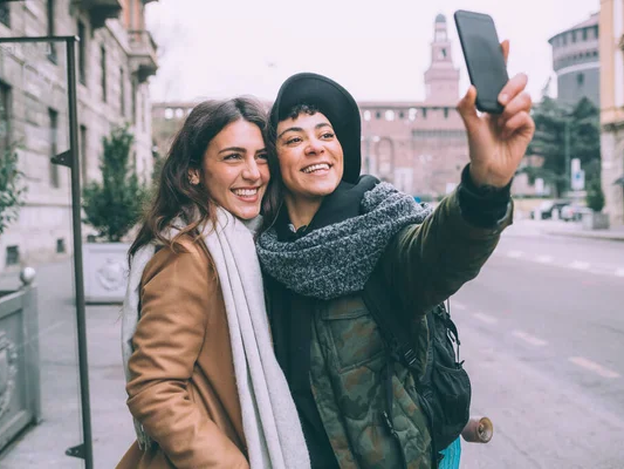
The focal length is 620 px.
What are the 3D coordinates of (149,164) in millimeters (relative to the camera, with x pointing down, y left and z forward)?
(-3571, 8341, 32031)

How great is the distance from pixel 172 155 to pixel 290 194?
15.0 inches

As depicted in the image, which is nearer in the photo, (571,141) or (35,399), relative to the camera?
(35,399)

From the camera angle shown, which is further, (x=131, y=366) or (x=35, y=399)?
(x=35, y=399)

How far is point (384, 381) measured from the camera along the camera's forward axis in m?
1.55

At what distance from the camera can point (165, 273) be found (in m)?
1.62

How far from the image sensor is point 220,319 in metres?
1.64

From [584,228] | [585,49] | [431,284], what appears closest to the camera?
[431,284]

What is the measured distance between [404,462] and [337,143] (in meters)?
0.87

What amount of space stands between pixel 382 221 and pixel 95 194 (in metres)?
9.40

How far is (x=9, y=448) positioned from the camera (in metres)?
4.02

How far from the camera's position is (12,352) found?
407 cm

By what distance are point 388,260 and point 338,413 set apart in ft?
1.31

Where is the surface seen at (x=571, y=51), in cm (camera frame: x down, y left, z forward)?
(-2199, -3119, 7396)

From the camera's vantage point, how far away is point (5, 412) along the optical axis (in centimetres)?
395

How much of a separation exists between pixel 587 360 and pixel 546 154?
49064 millimetres

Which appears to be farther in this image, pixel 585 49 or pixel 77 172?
pixel 585 49

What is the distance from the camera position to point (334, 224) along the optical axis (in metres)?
1.60

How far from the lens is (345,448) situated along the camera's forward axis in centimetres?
153

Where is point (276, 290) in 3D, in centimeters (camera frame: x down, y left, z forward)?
(15, 10, 170)

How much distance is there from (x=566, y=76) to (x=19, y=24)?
7413cm

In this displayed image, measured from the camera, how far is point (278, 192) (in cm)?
191

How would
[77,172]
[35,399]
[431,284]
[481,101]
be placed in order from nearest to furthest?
[481,101] < [431,284] < [77,172] < [35,399]
